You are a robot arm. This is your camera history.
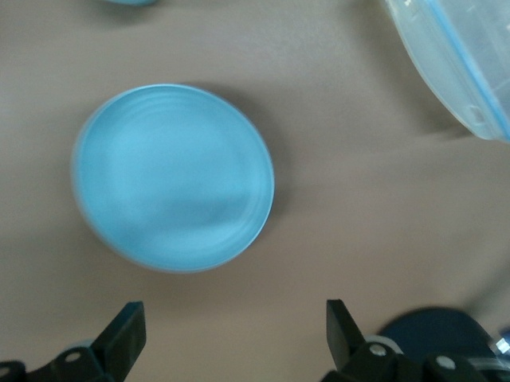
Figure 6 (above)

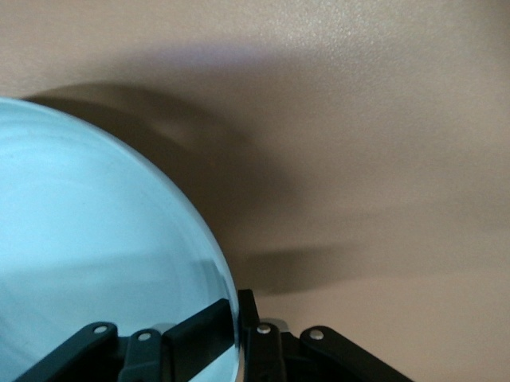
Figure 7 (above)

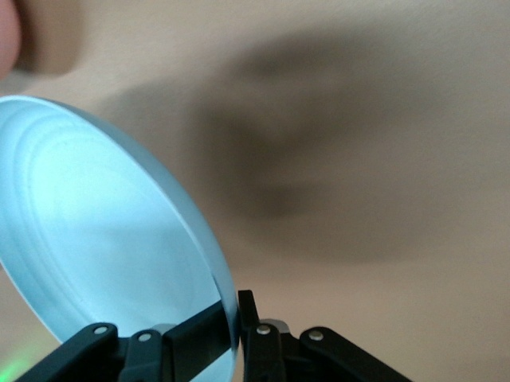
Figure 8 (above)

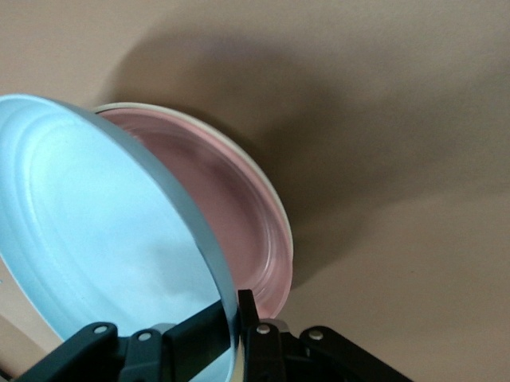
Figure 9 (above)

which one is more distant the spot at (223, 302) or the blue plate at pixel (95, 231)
The blue plate at pixel (95, 231) is further away.
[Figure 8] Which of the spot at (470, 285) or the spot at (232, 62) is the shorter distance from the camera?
The spot at (232, 62), I think.
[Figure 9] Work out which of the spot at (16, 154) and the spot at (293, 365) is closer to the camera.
Closer: the spot at (293, 365)
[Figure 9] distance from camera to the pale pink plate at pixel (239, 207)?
22.2 centimeters, roughly.
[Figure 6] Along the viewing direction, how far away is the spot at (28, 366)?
Looks like 42.2 centimeters.
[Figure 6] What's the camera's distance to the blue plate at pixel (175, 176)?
Its depth is about 32.9 centimeters.
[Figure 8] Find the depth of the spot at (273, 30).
It's 22.0 centimeters away.
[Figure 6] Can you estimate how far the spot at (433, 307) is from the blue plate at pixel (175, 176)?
Straight line: 36.7 centimeters.
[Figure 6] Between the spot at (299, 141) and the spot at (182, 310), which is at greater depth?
I think the spot at (182, 310).
